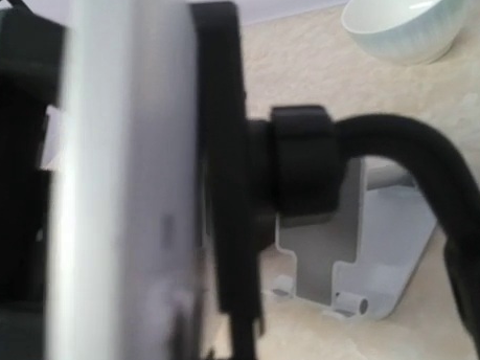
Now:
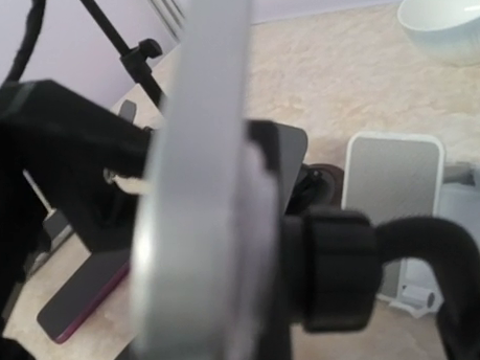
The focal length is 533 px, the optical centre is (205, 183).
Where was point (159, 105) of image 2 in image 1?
hidden
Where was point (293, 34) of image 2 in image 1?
[252, 40]
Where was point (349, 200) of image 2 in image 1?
hidden
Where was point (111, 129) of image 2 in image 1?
moved
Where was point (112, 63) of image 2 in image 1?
hidden
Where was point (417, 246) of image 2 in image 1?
on the gripper
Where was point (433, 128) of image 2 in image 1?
hidden
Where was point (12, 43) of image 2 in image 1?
out of view
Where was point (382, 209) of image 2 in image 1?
hidden
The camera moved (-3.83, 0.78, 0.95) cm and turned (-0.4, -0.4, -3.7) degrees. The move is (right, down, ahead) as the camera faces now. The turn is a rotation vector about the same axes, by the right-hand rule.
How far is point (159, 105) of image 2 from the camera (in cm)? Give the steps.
Match in image 1: hidden, so can't triangulate
Depth ≈ 56.9 cm
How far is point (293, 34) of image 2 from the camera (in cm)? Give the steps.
Match in image 1: (252, 40)
Lens distortion: small
Without the rotation = (252, 40) rotated by (0.4, 0.4, 3.7) degrees = (265, 39)
Disparity in x = 265 - 293 = -28 px
Pixels from centre = 265 - 205 = 60 px
Depth = (focal length × move right - pixels from centre × move ahead) / disparity = (533 × (-3.83) - 60 × 0.95) / (-28) = (-2041.39 - 57) / (-28) = -2098.39 / (-28) = 74.9 cm
